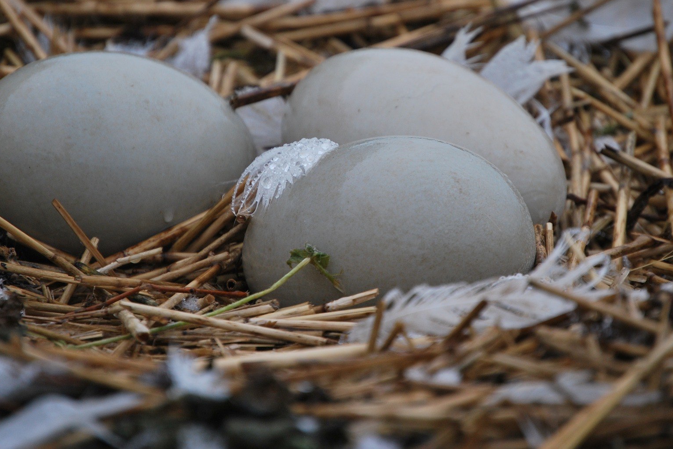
Question: How much distance separates the camera from the smooth eggshell at (102, 148)? Roughly is fine.
Answer: The camera is 41 centimetres from the smooth eggshell at (102, 148).

